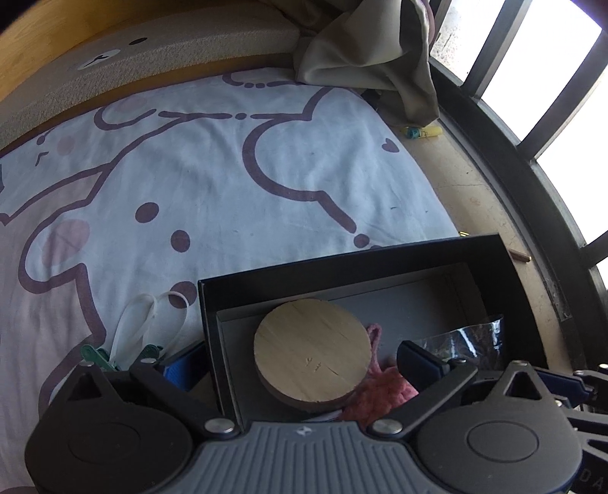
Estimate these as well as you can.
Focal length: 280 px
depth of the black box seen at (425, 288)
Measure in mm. The camera is 206 millimeters from the black box seen at (425, 288).
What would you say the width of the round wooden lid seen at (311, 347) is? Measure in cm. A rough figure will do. Maybe 6 centimeters.
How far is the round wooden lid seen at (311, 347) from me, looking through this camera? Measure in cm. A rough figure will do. I'd estimate 15 centimeters.
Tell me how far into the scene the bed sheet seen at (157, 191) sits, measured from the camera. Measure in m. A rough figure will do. Somewhere near 0.21 meters.
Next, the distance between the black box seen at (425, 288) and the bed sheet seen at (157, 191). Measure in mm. About 235 millimeters, straight-line.
